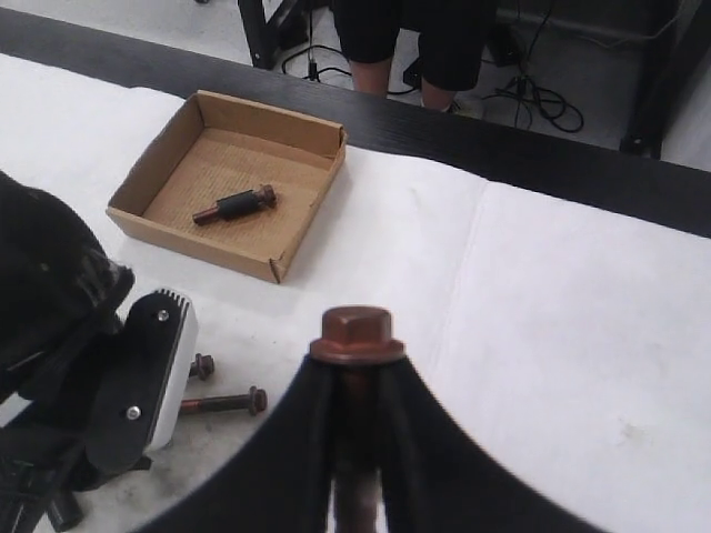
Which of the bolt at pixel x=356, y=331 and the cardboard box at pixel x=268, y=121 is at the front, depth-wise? bolt
